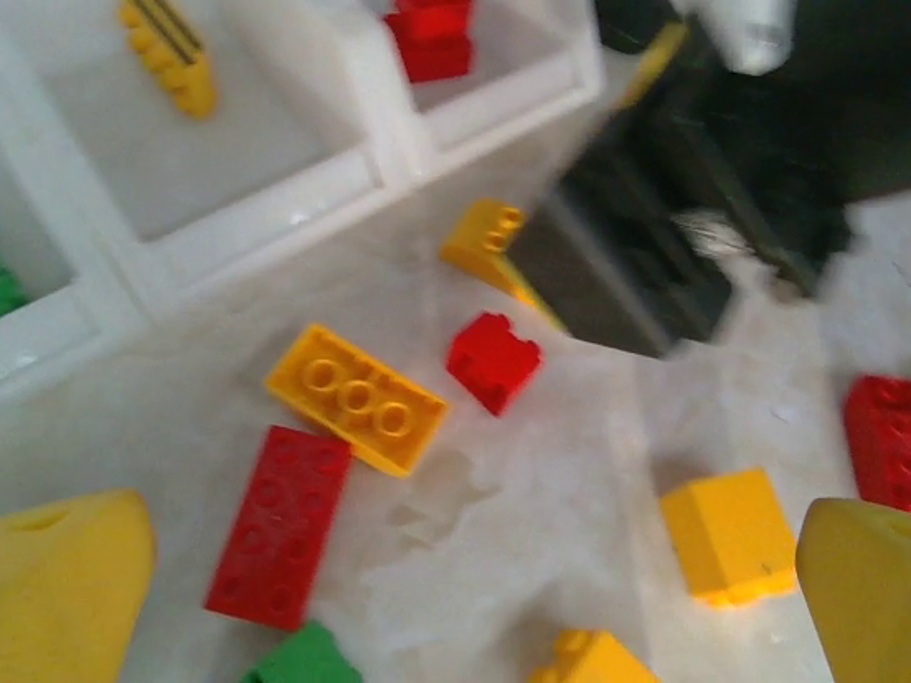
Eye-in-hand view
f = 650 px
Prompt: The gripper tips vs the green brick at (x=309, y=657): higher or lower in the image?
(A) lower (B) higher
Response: B

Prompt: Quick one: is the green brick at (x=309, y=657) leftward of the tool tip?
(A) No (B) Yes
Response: B

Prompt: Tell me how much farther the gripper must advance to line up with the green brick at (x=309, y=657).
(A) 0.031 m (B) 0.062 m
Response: B

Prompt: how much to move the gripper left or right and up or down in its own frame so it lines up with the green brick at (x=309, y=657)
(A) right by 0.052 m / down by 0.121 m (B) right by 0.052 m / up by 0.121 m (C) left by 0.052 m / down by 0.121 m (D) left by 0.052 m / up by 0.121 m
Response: C

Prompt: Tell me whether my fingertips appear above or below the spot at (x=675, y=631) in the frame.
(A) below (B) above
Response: B

